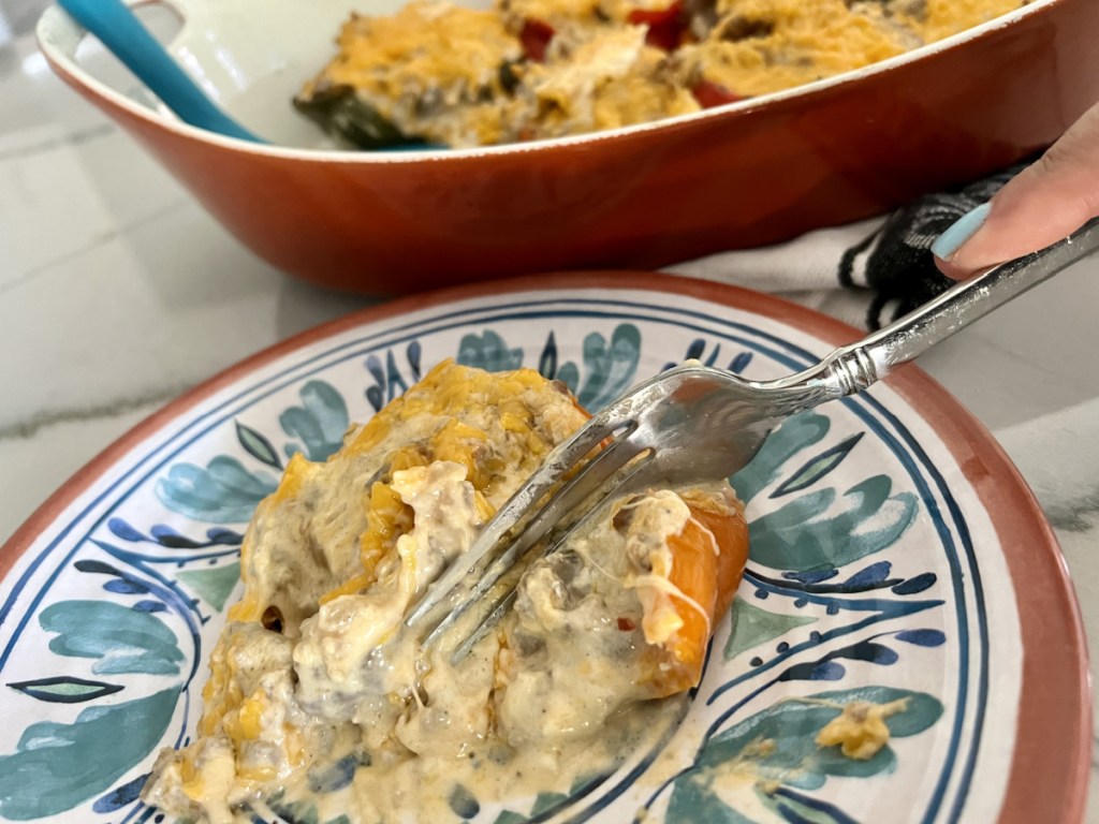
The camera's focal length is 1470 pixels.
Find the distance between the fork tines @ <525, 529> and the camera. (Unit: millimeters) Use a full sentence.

The distance from the camera to the fork tines @ <525, 529> is 256 mm.

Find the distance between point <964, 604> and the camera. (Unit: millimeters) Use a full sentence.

The distance from the camera to point <964, 604> is 236 mm.

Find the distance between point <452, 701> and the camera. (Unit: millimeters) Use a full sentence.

The distance from the camera to point <452, 701> is 249 mm.

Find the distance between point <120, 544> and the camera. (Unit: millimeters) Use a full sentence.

The distance from the camera to point <120, 544> is 299 mm.

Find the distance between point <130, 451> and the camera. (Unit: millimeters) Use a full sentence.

The distance from the camera to point <130, 451> is 314 mm.

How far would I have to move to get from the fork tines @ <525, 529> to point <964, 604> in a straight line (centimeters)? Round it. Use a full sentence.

The actual distance between the fork tines @ <525, 529> and point <964, 604> is close to 7 cm.

